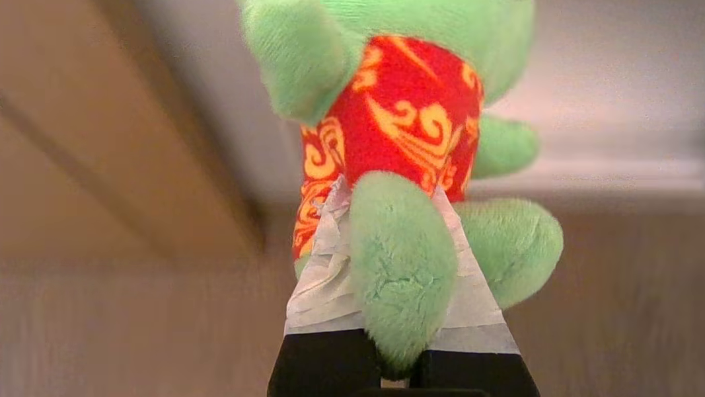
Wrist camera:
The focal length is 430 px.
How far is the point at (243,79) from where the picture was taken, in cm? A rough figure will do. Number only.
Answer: 54
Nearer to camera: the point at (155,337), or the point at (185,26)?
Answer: point at (185,26)
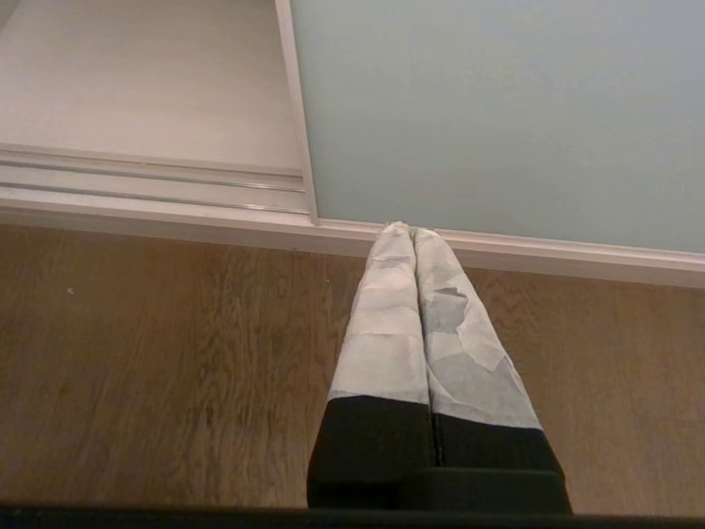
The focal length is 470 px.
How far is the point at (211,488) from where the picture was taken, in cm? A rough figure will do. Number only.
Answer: 66
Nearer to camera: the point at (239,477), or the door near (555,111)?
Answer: door near (555,111)
